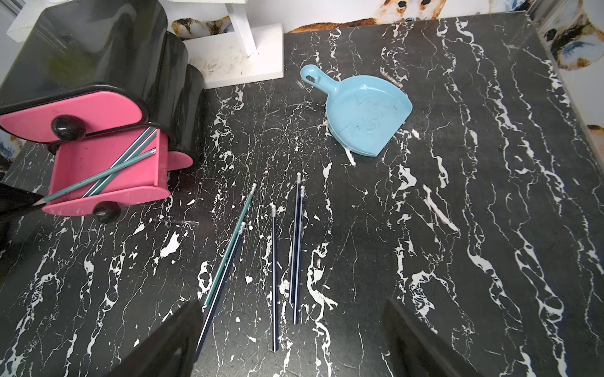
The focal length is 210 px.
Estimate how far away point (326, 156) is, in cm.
36.9
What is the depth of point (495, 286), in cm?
26.7
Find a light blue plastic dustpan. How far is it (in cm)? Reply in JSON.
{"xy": [366, 113], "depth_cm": 38.3}
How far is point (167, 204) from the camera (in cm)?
38.3
